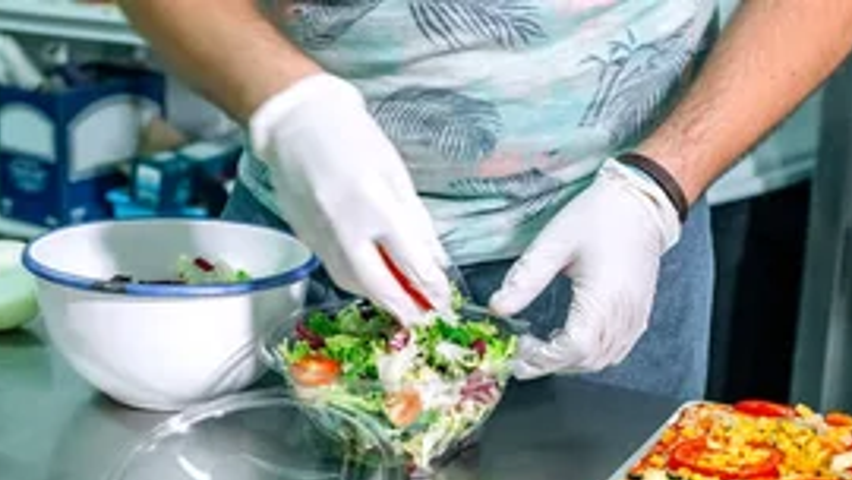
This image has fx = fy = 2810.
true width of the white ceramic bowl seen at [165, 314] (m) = 0.18
